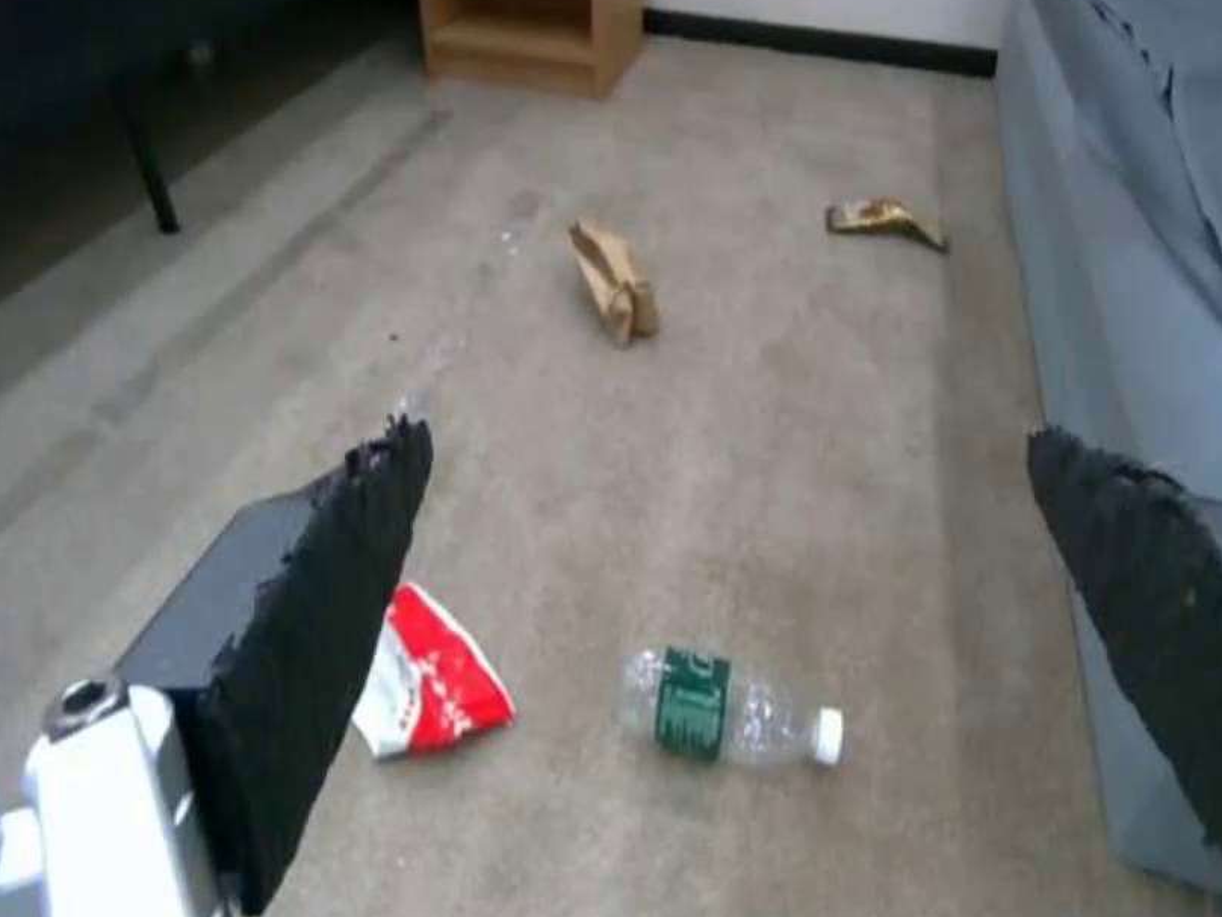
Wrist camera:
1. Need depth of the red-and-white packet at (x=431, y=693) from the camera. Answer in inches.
23.6 inches.
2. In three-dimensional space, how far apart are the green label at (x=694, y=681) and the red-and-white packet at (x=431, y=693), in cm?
21.5 centimeters.
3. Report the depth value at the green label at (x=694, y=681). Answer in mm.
583 millimeters.
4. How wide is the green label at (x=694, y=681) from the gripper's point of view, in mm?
53 millimeters.
